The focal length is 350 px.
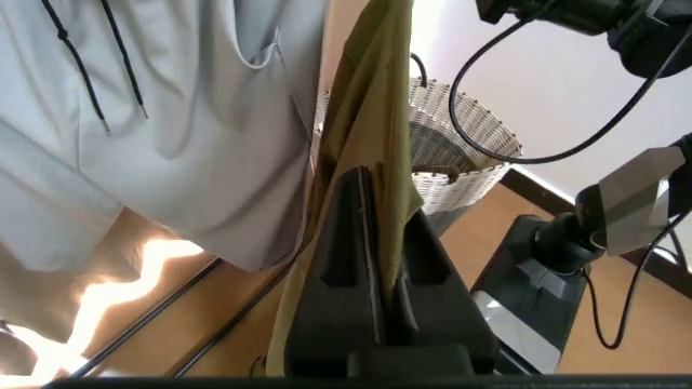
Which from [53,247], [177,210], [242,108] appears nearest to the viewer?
[242,108]

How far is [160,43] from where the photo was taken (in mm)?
340

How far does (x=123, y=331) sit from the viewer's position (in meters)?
0.892

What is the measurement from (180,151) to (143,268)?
0.616m

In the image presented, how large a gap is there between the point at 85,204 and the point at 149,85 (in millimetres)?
251

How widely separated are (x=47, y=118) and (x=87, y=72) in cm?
7.6

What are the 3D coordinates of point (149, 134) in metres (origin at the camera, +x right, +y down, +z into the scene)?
(-0.233, -0.074, 0.436)

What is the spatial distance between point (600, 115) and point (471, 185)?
715mm

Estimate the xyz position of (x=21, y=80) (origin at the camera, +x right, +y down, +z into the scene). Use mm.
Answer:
(-311, -111, 349)

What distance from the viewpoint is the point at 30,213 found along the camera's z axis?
21.15 inches

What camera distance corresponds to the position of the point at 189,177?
1.592 ft

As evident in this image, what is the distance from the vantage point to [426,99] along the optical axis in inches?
39.16

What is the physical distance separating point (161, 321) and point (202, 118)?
721 millimetres

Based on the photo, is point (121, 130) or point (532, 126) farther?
point (532, 126)

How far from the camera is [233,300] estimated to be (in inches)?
39.24

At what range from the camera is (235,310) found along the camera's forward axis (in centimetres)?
98.4

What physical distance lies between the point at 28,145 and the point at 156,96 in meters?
0.168

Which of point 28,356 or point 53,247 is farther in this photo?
point 28,356

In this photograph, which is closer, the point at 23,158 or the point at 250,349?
the point at 23,158

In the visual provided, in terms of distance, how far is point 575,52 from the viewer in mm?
1106

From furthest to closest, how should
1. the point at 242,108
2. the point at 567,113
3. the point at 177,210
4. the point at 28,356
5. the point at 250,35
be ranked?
1. the point at 567,113
2. the point at 28,356
3. the point at 177,210
4. the point at 242,108
5. the point at 250,35

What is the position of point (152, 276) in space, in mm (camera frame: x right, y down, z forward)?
(-504, 219, 960)

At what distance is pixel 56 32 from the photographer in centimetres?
31.8
